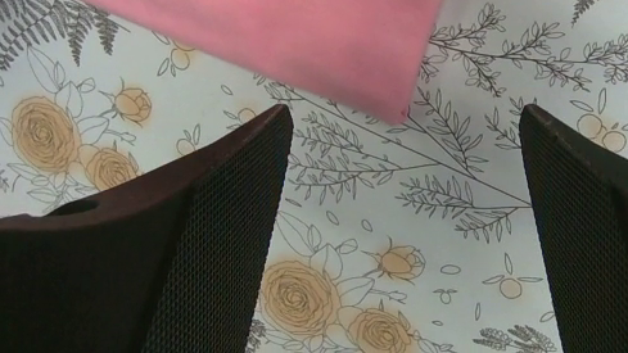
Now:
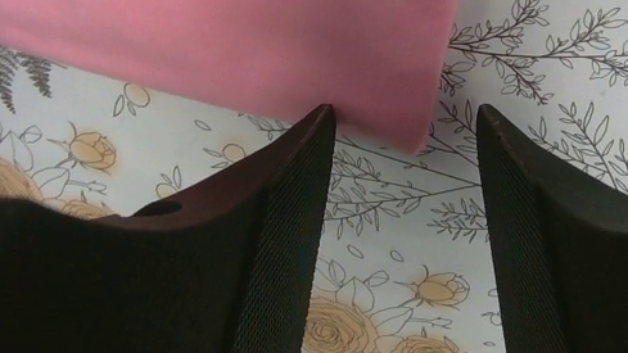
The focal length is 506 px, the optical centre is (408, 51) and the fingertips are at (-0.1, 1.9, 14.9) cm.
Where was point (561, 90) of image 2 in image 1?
[512, 86]
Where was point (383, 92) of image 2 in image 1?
[373, 71]
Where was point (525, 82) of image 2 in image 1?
[485, 77]
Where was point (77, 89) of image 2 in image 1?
[133, 50]
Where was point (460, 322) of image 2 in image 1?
[414, 298]
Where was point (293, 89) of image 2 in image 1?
[308, 60]
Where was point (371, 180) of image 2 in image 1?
[355, 151]
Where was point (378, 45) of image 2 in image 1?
[374, 31]
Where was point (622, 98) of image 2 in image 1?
[559, 97]
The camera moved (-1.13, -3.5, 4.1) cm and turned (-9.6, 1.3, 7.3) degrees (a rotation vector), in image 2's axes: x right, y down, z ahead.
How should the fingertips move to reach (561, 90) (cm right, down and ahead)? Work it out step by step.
Same point in image 1: (512, 86)
Lens distortion: small
With the camera's turn undone = (512, 86) rotated by (9.6, -1.3, -7.3) degrees = (499, -12)
Shift in y = -12 - 90 = -102 px
Pixels from centre = -12 - 51 = -63 px
Depth = (focal length * move down - pixels from centre * move ahead) / shift = (506 * (-3.5) - (-63) * 4.1) / (-102) = (-1771 - (-258.3)) / (-102) = -1512.7 / (-102) = 14.8 cm
Right of the camera = (x - centre x) * depth / focal length = (561 - 408) * 14.8 / 506 = 4.5 cm
Down from the camera = (y - centre y) * depth / focal length = (90 - 51) * 14.8 / 506 = 1.1 cm
Offset = (right, down, depth) - fingertips = (4.5, 1.1, 14.8) - (-0.1, 1.9, 14.9) = (4.6, -0.8, -0.1) cm
Between the fingers? maybe
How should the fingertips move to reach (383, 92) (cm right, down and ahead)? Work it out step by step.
Same point in image 1: (373, 71)
Lens distortion: small
With the camera's turn undone = (373, 71) rotated by (9.6, -1.3, -7.3) degrees = (359, -9)
Shift in y = -9 - 92 = -101 px
Pixels from centre = -9 - 51 = -60 px
Depth = (focal length * move down - pixels from centre * move ahead) / shift = (506 * (-3.5) - (-60) * 4.1) / (-101) = (-1771 - (-246)) / (-101) = -1525 / (-101) = 15.1 cm
Right of the camera = (x - centre x) * depth / focal length = (383 - 408) * 15.1 / 506 = -0.7 cm
Down from the camera = (y - centre y) * depth / focal length = (92 - 51) * 15.1 / 506 = 1.2 cm
Offset = (right, down, depth) - fingertips = (-0.7, 1.2, 15.1) - (-0.1, 1.9, 14.9) = (-0.6, -0.7, 0.2) cm
Between the fingers? maybe
